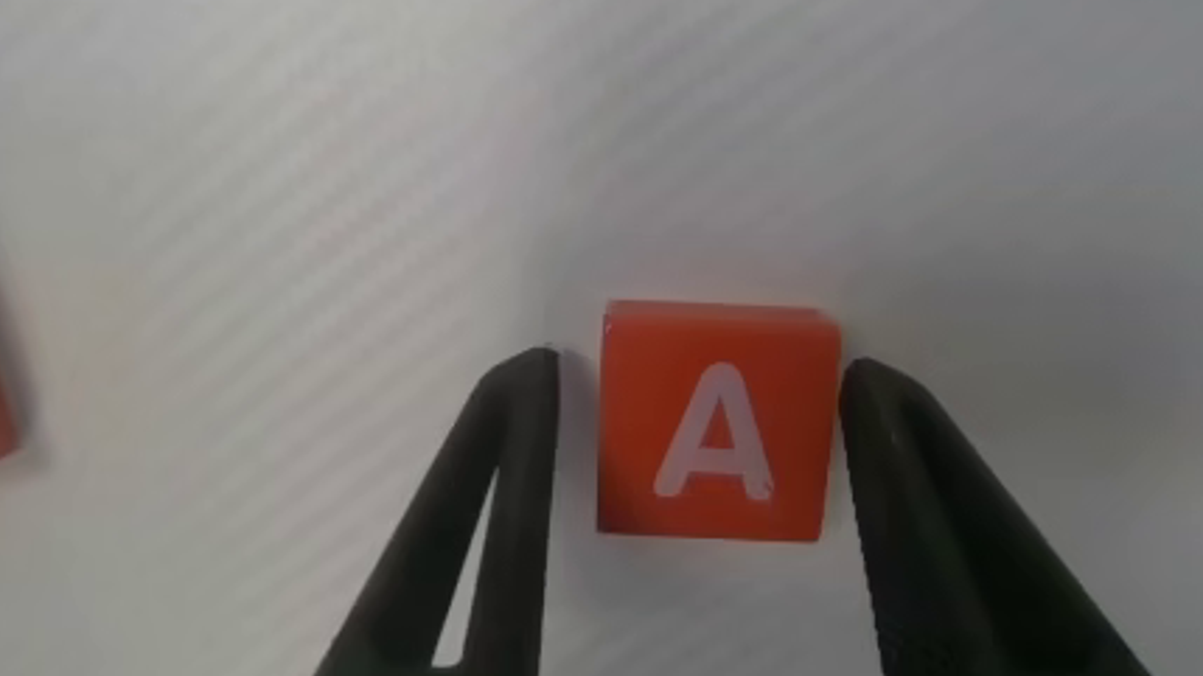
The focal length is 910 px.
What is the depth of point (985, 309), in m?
0.12
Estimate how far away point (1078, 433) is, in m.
0.13
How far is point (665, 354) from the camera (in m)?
0.11
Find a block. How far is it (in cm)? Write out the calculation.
Pixel: (719, 371)
Edges: (601, 415), (831, 426)
Span in the image = sqrt((831 - 601)**2 + (426 - 415)**2) = 230 px
Physical span ~ 2.8 cm
Depth = focal length * physical span / span in the image = 910 * 2.8 / 230 = 11.1 cm
